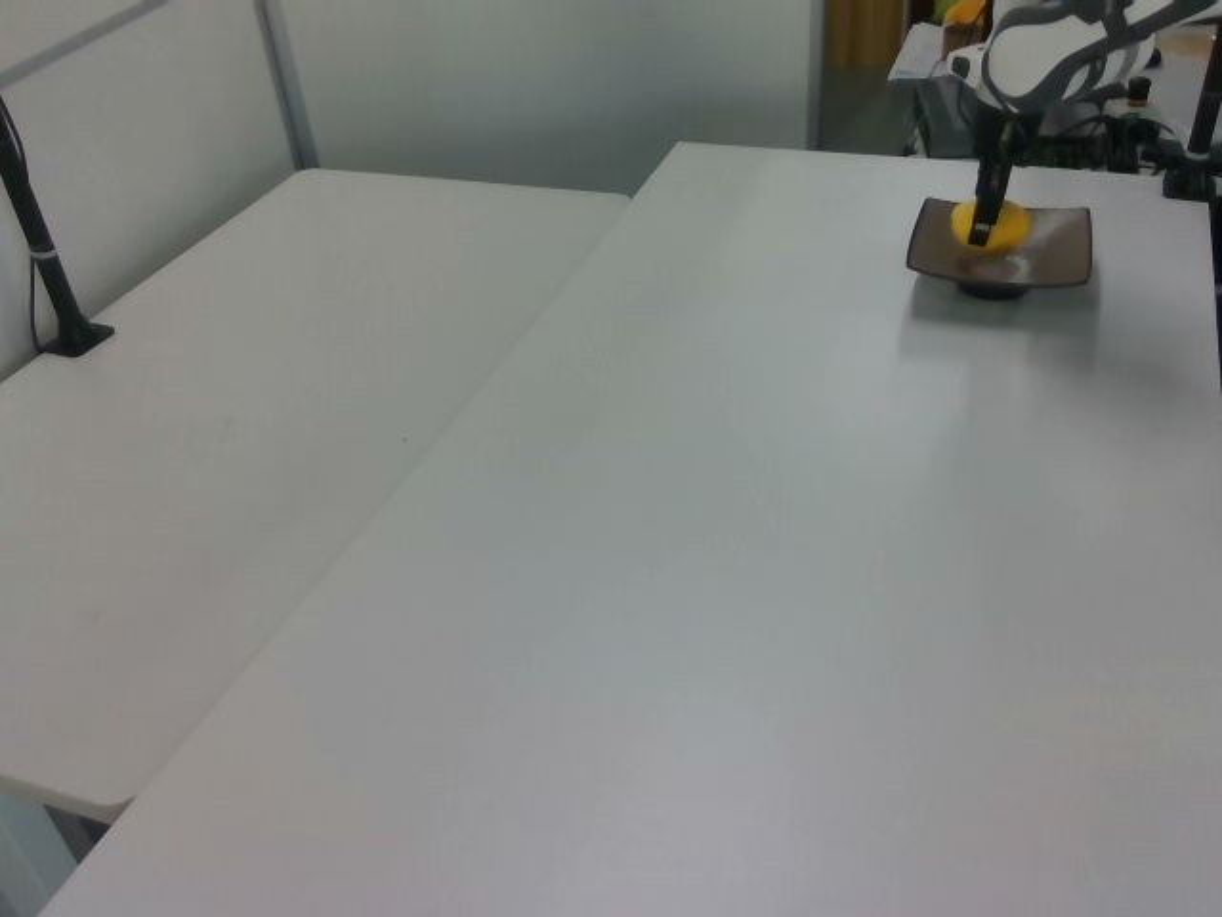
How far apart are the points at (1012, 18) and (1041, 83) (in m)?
0.07
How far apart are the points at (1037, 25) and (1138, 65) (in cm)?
14.7
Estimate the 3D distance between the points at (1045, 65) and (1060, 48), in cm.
2.2
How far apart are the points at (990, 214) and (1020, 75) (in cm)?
25.0
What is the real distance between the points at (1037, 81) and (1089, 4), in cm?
8.5
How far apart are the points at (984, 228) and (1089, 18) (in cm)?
35.2
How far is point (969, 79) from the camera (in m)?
1.33
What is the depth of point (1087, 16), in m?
1.08
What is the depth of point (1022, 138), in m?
1.33
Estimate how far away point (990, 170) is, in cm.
135.3
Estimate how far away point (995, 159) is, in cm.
134.6
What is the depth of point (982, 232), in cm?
140.8
